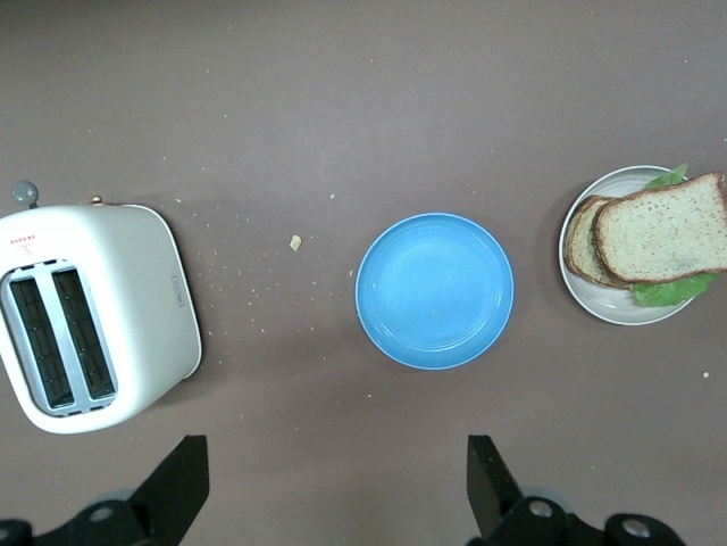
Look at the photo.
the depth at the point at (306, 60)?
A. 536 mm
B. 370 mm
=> A
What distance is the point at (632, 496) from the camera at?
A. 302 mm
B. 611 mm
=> B
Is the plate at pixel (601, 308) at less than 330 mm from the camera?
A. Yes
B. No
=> B
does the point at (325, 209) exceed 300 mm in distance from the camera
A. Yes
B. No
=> A
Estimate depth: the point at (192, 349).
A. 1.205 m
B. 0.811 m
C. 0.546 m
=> C
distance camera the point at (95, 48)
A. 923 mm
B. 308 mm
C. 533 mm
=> C
